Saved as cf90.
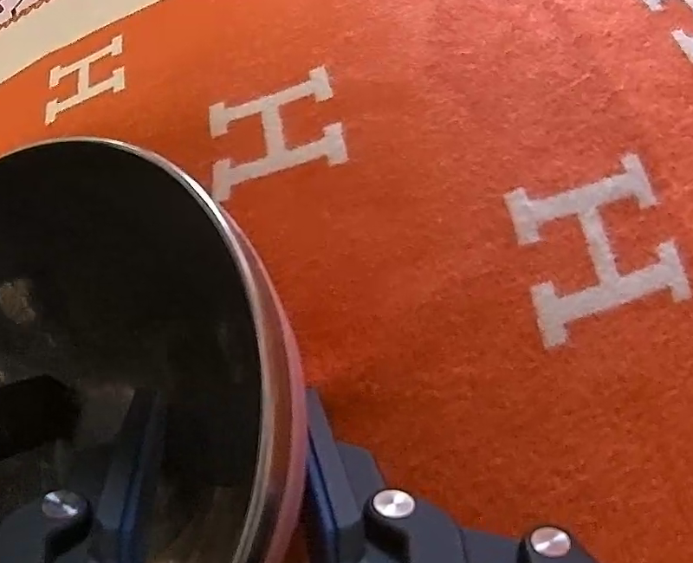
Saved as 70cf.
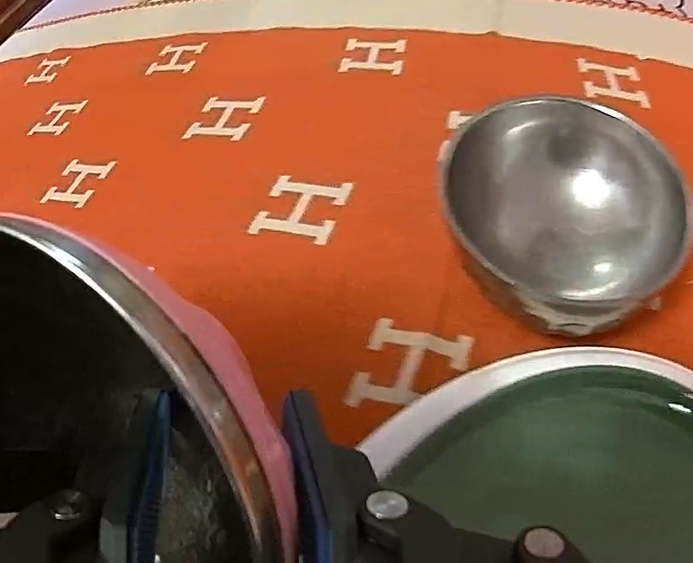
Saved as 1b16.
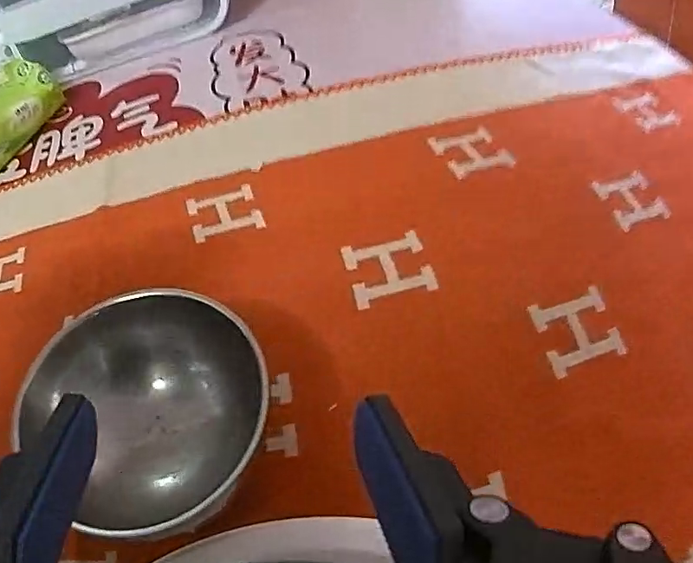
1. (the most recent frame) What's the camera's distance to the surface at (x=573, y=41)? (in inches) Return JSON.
{"value_in": 17.6}
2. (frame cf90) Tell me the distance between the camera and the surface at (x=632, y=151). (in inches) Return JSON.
{"value_in": 5.4}
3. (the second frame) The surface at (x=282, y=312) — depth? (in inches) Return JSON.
{"value_in": 9.9}
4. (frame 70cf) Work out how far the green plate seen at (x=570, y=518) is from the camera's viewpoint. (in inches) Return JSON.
{"value_in": 5.9}
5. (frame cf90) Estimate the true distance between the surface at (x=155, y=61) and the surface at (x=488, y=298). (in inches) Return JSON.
{"value_in": 6.7}
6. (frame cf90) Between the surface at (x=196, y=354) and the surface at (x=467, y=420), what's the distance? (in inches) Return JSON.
{"value_in": 2.6}
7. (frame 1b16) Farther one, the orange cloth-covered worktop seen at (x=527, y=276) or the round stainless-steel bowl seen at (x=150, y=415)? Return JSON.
{"value": "orange cloth-covered worktop"}
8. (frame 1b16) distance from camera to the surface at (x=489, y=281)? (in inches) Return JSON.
{"value_in": 11.2}
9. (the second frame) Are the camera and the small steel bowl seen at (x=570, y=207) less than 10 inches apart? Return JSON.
{"value": true}
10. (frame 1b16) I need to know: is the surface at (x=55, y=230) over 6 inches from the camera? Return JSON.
{"value": true}
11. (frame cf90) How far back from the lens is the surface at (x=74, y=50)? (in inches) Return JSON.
{"value_in": 9.1}
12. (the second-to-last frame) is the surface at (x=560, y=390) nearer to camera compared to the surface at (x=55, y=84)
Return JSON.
{"value": true}
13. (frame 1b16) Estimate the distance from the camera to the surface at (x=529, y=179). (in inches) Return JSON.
{"value_in": 13.0}
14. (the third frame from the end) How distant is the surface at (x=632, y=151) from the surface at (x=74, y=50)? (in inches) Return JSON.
{"value_in": 10.1}
